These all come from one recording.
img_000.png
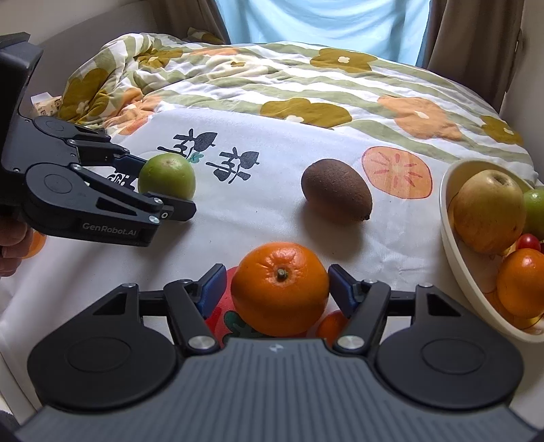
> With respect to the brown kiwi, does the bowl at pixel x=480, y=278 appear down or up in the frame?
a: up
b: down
b
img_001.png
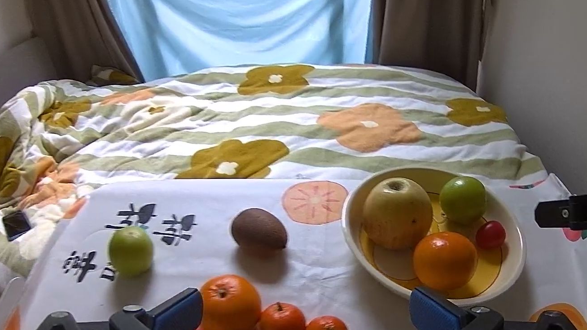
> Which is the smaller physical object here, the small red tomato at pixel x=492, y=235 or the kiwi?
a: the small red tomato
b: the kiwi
a
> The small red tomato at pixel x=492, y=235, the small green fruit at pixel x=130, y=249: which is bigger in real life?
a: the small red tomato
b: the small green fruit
b
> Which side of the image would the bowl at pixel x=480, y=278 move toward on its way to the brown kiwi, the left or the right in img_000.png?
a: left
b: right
a
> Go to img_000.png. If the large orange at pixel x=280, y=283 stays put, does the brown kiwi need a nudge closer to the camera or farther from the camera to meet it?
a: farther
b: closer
b
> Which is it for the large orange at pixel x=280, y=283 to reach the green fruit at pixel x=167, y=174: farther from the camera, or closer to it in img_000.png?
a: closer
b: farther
b
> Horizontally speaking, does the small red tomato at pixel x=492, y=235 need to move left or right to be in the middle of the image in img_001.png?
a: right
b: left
b
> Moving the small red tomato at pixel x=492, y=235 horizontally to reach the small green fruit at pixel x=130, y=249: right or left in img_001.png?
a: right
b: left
b
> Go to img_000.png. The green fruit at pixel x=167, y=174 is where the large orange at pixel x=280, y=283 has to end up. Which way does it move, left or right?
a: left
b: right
a
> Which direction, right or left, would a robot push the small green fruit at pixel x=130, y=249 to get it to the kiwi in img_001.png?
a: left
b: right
b
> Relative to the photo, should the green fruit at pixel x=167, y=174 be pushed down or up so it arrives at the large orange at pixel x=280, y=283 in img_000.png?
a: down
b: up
a
